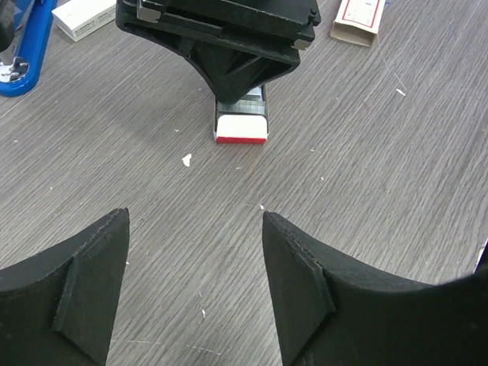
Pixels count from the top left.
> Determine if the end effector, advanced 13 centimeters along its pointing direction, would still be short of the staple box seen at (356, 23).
yes
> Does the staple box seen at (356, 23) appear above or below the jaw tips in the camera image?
The staple box seen at (356, 23) appears above the jaw tips in the camera image.
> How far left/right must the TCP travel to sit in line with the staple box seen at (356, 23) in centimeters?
Around 13.6 centimeters to the right.
